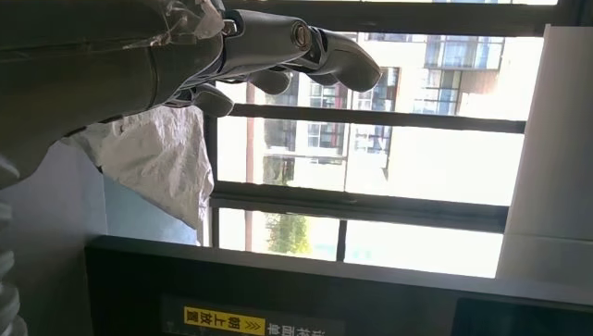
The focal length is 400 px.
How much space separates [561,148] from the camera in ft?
5.627

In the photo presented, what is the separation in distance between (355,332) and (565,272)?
1.806m

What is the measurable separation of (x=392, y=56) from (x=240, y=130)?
85.1cm

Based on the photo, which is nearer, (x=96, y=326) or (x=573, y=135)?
(x=96, y=326)

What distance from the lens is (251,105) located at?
2101 millimetres

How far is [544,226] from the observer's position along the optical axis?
1770 mm

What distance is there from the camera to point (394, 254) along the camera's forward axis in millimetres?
2090

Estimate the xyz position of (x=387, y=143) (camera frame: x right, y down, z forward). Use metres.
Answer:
(0.449, -0.123, 2.037)

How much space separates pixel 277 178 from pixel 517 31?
1.291 metres

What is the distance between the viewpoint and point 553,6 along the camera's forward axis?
175.5 cm

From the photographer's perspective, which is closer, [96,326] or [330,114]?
[96,326]

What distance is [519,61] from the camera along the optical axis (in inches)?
72.77

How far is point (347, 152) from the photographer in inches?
81.94

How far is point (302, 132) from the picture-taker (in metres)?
2.106

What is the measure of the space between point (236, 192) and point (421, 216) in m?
0.965

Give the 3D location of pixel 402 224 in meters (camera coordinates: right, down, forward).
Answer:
(0.532, 0.285, 2.035)

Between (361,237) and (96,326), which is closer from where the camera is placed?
(96,326)

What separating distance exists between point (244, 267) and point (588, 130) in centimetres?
181.0

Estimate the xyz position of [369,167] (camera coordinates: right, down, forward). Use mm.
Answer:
(369, -3, 2074)

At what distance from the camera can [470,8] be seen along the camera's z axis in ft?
5.942

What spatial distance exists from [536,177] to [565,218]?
218 millimetres
